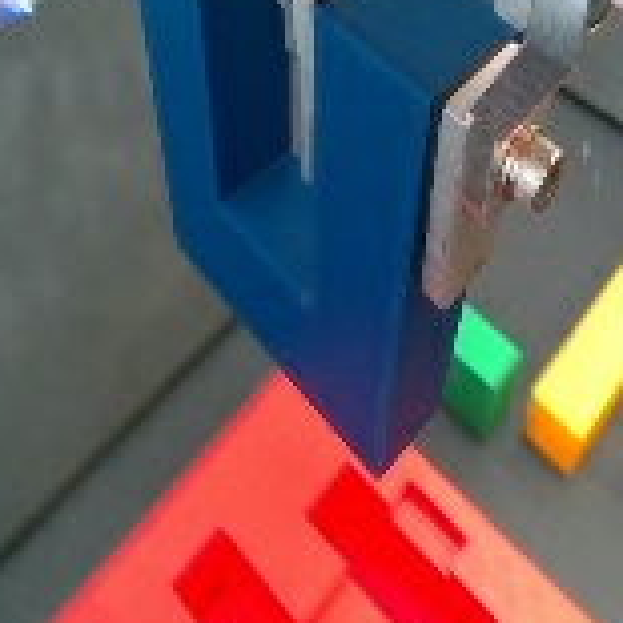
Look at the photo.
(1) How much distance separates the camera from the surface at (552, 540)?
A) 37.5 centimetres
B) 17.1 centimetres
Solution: A
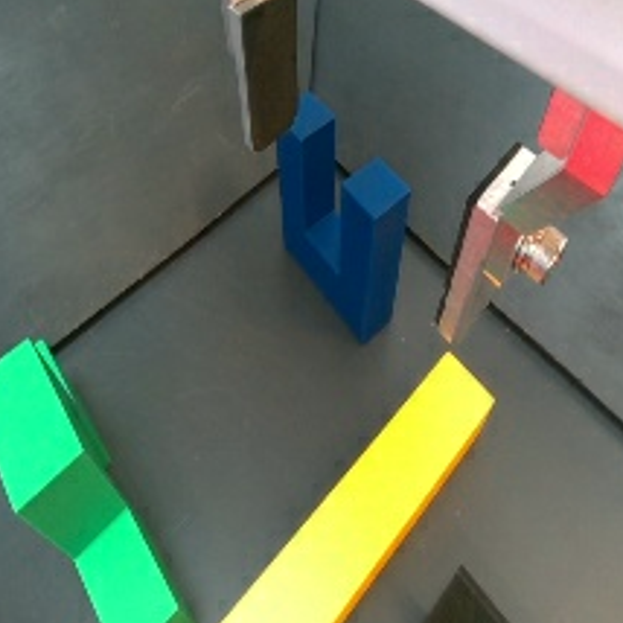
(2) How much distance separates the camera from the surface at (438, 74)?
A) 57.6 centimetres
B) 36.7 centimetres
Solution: B
